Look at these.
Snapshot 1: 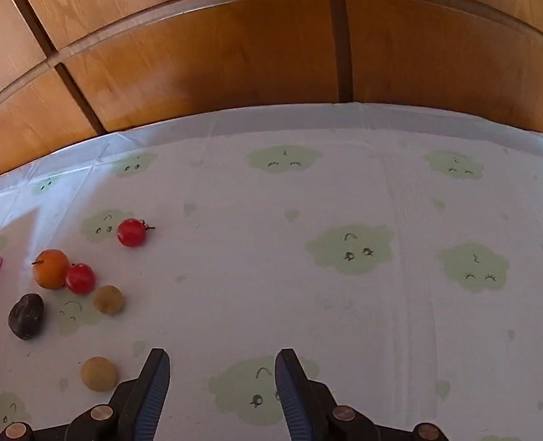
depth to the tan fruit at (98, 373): 15 centimetres
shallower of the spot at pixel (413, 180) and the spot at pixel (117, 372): The spot at pixel (117, 372)
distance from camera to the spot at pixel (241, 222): 24 centimetres
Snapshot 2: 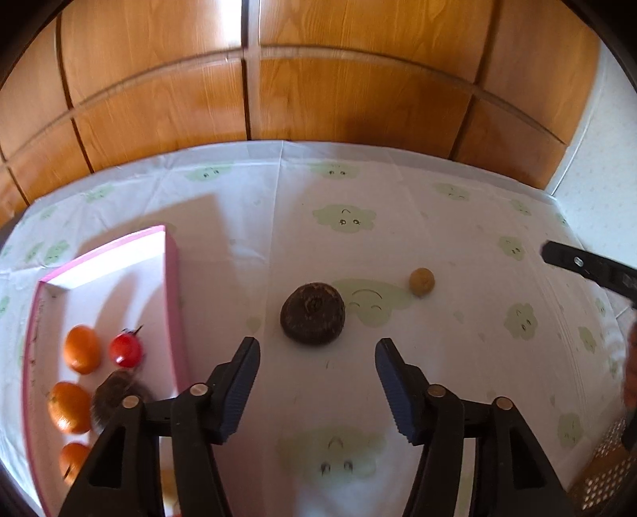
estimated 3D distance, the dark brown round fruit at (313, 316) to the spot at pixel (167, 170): 31 centimetres
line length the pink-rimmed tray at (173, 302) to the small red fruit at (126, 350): 5 centimetres
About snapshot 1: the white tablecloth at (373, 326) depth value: 18 centimetres
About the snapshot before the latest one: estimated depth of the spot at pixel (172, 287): 21 centimetres
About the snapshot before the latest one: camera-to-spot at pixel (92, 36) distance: 29 centimetres
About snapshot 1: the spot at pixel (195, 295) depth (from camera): 21 centimetres
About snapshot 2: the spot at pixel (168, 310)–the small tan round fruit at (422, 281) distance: 19 centimetres
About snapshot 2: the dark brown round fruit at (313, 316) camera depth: 15 centimetres
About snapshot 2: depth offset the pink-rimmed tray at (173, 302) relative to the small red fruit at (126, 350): 3 centimetres
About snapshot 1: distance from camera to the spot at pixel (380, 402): 14 centimetres
